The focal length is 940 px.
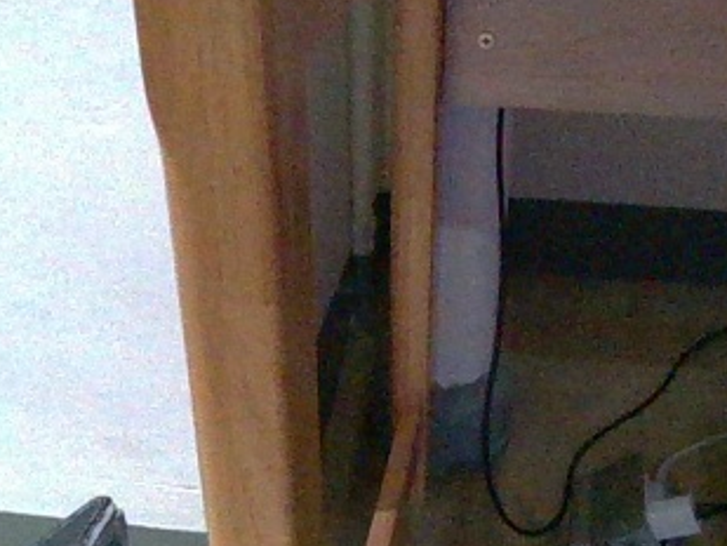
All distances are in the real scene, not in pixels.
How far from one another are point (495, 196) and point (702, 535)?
538 millimetres

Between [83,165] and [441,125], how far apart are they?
295 mm

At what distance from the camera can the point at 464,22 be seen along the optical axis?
741mm

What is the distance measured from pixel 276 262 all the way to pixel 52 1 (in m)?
0.357

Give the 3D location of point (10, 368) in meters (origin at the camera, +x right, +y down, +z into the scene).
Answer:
(-0.266, 0.073, 0.721)

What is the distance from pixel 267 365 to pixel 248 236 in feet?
0.162

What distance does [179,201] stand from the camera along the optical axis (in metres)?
0.292

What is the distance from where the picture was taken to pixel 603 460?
3.834 feet

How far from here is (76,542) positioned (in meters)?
0.091

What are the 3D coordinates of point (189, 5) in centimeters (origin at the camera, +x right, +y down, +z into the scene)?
(-4.7, -7.2, 26.3)

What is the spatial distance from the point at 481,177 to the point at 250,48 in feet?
1.839

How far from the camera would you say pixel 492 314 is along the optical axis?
2.898 feet

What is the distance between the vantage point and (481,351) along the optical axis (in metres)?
0.893

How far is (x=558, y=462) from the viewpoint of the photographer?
1155mm

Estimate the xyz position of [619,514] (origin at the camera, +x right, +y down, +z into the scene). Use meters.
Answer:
(0.302, 0.284, 1.074)

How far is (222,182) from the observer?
0.286 metres

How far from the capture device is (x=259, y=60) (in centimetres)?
26.7
